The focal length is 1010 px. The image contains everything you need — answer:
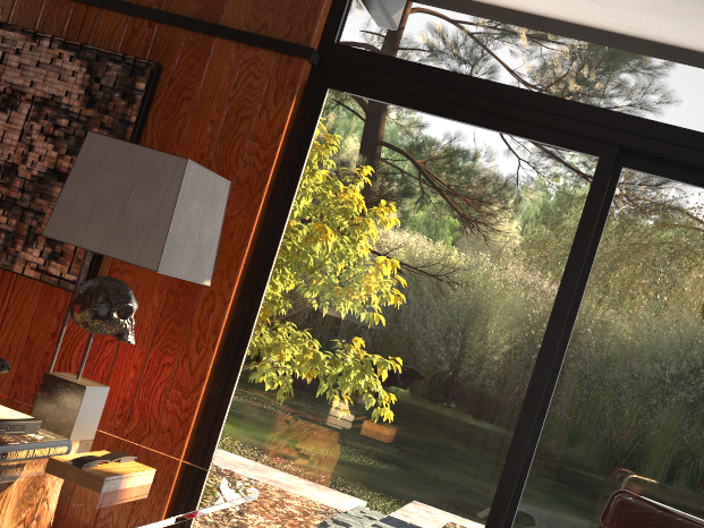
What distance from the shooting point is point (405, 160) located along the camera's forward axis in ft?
11.5

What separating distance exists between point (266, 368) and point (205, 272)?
3.28 ft

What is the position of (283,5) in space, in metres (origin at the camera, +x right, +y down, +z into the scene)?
(-0.24, -0.91, 3.59)

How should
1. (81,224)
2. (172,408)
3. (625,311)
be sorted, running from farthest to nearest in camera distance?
(172,408) → (625,311) → (81,224)

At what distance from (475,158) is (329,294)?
2.25ft

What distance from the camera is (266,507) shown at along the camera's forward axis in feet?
11.4

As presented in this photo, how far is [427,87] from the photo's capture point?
348 cm

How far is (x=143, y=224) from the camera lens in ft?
7.75

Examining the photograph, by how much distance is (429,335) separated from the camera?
340 centimetres

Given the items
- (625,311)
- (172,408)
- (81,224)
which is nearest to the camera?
(81,224)

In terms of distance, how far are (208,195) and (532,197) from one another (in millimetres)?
1284

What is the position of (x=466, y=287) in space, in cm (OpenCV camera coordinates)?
(39, 8, 338)

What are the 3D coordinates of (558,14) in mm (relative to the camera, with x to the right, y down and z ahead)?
(699, -845, 3421)

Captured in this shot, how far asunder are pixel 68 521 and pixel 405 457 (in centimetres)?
174

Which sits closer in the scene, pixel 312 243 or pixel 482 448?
pixel 482 448

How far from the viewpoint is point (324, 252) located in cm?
352

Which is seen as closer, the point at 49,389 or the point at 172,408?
the point at 49,389

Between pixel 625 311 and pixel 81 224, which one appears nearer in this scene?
pixel 81 224

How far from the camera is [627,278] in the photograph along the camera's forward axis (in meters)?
3.30

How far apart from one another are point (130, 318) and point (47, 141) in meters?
1.45

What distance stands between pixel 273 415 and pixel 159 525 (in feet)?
5.04

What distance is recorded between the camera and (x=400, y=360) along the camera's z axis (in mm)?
3408

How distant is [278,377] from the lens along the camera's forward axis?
3.51 metres
